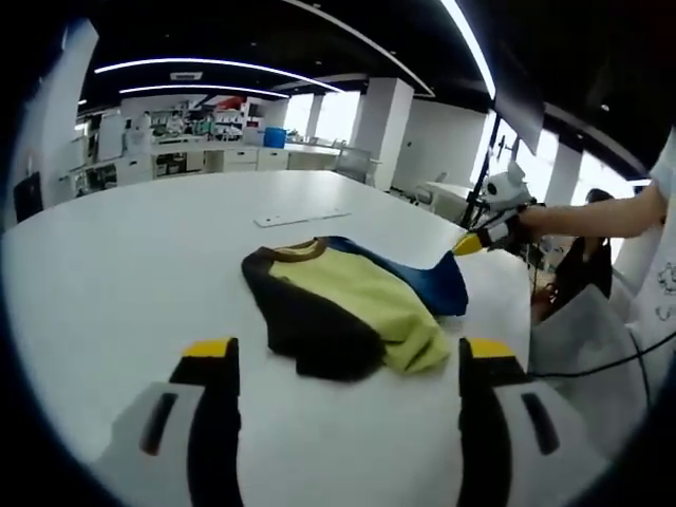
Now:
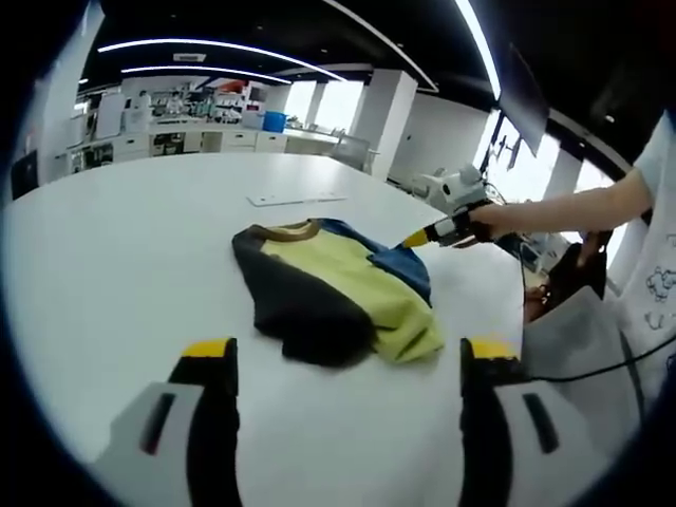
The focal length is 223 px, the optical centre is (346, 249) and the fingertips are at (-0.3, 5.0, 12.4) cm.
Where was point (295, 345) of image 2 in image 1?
[307, 363]
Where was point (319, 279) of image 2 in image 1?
[326, 298]
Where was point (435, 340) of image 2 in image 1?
[441, 350]
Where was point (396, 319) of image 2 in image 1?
[402, 333]
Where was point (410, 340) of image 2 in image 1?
[417, 352]
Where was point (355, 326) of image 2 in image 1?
[364, 342]
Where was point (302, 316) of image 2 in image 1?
[313, 336]
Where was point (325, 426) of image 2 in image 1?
[339, 436]
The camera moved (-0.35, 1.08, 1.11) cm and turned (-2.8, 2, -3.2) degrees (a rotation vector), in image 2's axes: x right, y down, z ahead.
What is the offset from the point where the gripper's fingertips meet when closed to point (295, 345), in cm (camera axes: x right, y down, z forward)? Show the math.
Match in image 1: (307, 363)
Lens distortion: small
Corrected for the turn = (307, 363) rotated by (2.8, -2, 3.2) degrees = (294, 348)
Shift in y = 348 - 345 = 3 px, too small to triangulate
Depth by eye ≈ 19.8 cm
Right of the camera ≈ -5.0 cm
Down from the camera ≈ 9.4 cm
Offset = (right, down, depth) - fingertips = (-5.0, 9.4, 19.8) - (-0.3, 5.0, 12.4) = (-4.7, 4.4, 7.4) cm
Between the fingers? no
